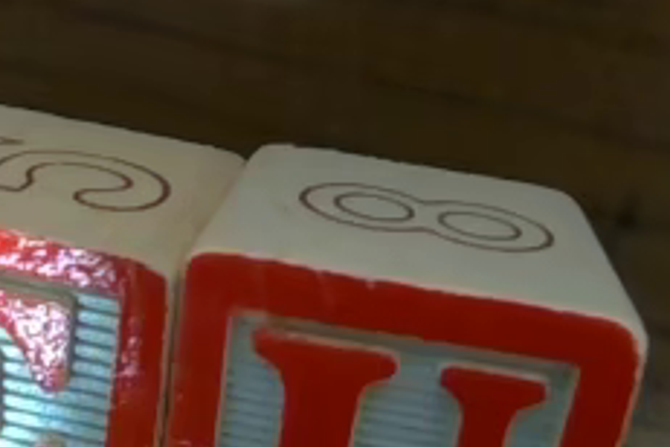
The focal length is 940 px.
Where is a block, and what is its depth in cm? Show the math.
Position in the image: (410, 352)
Edge pixels: (175, 369), (615, 445)
Size in pixels = √((615 − 175)² + (445 − 369)²) = 447 px
Actual size ≈ 2.9 cm
Distance = focal length × actual size ÷ size in pixels = 940 × 2.9 ÷ 447 = 6.1 cm
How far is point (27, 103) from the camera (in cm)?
8.8
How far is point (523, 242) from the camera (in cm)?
7.0
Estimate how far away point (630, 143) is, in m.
0.083
